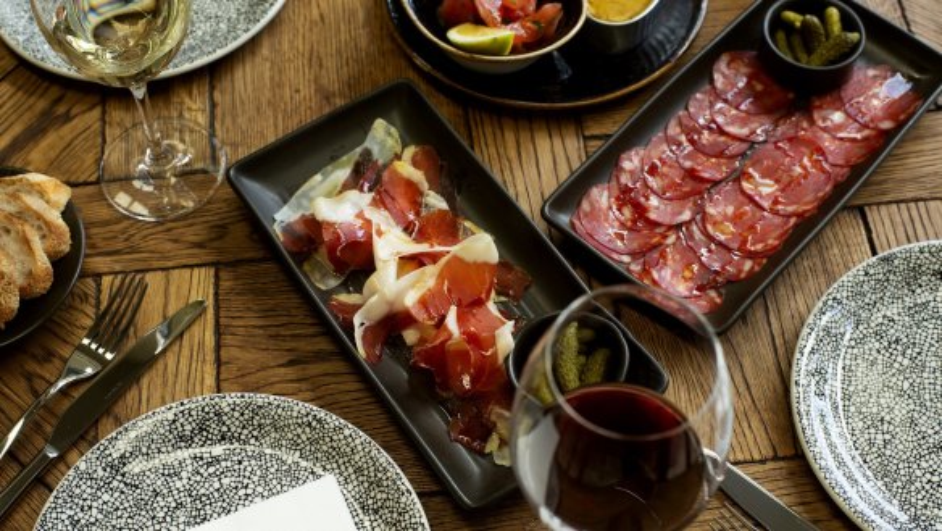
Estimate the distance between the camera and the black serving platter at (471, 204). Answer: Relative to the camera, the black serving platter at (471, 204) sits at a depth of 107.3 centimeters.
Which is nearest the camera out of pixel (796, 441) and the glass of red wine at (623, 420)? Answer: For pixel (796, 441) versus the glass of red wine at (623, 420), closer to the camera is the glass of red wine at (623, 420).
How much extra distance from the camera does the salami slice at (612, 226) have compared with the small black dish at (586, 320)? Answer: From the camera, the salami slice at (612, 226) is more distant than the small black dish at (586, 320) by 20.8 centimeters.
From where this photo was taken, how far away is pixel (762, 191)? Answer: The distance from the camera to pixel (762, 191) is 107.5 centimeters.
